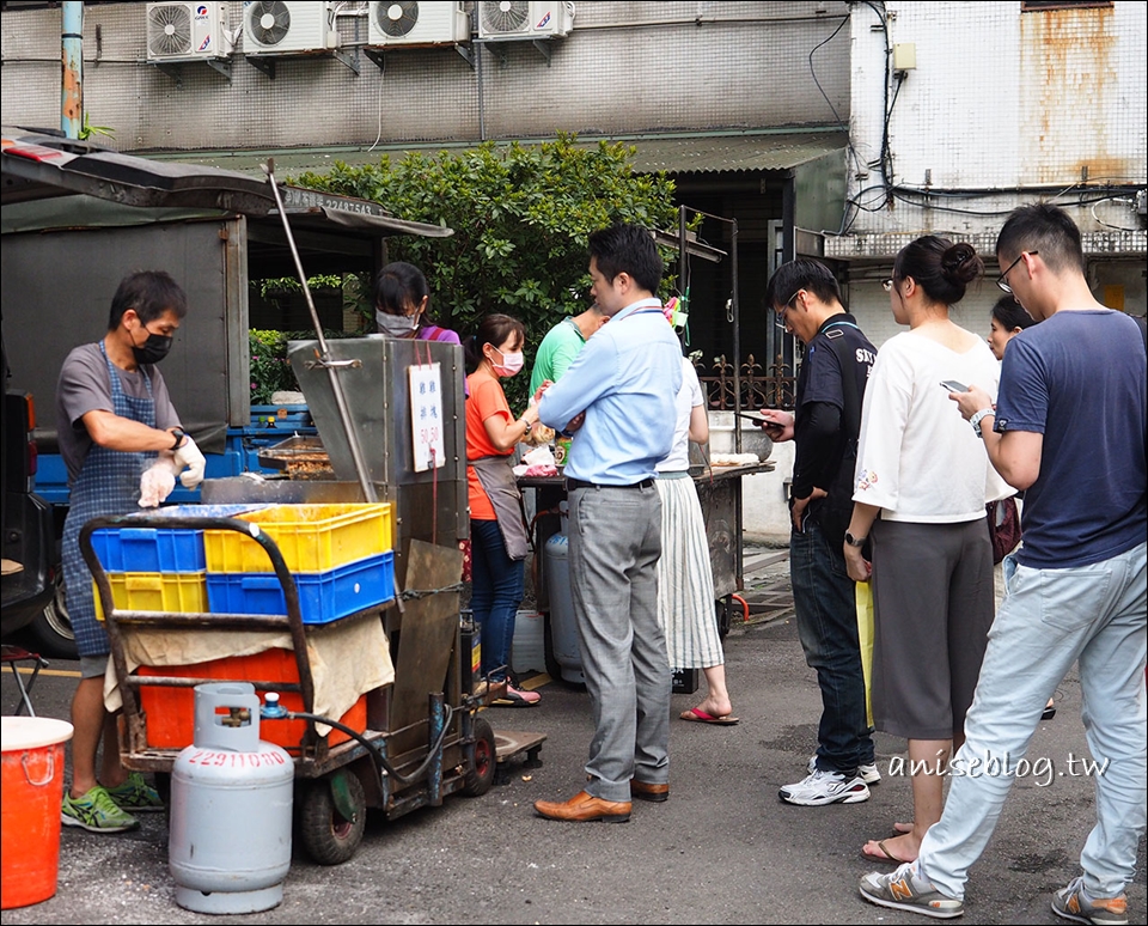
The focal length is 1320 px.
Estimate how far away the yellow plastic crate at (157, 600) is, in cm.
425.0
